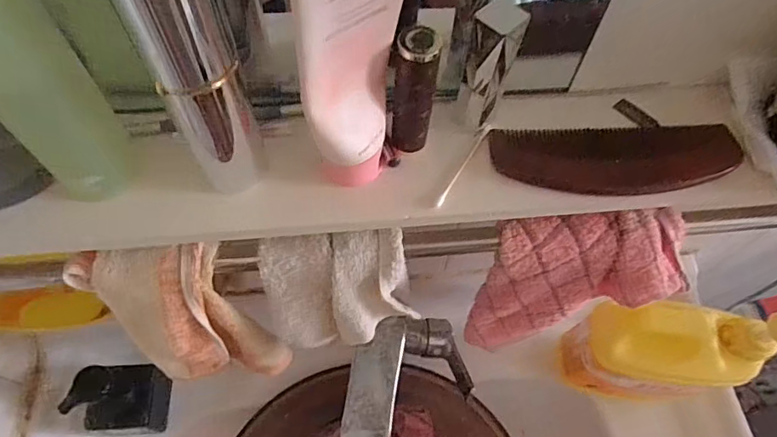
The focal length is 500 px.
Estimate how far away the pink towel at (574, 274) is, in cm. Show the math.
Opposite edges: (477, 292), (685, 230)
Actual size ≈ 18.7 cm
Size in the image = sqrt((685 - 477)^2 + (292 - 230)^2) = 217 px
Distance from the camera = focal length * actual size / size in the image = 500 * 18.7 / 217 = 43.1 cm
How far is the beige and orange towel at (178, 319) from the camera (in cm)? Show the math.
Opposite edges: (66, 265), (292, 359)
Actual size ≈ 19.8 cm
Size in the image = sqrt((292 - 66)^2 + (359 - 265)^2) = 245 px
Distance from the camera = focal length * actual size / size in the image = 500 * 19.8 / 245 = 40.4 cm
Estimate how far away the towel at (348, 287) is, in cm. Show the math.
Opposite edges: (262, 287), (407, 287)
Actual size ≈ 11.0 cm
Size in the image = 407 - 262 = 145 px
Distance from the camera = focal length * actual size / size in the image = 500 * 11.0 / 145 = 37.9 cm
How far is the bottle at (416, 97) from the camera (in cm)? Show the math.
Opposite edges: (420, 25), (411, 153)
Actual size ≈ 7.1 cm
Size in the image = sqrt((420 - 411)^2 + (153 - 25)^2) = 128 px
Distance from the camera = focal length * actual size / size in the image = 500 * 7.1 / 128 = 27.7 cm
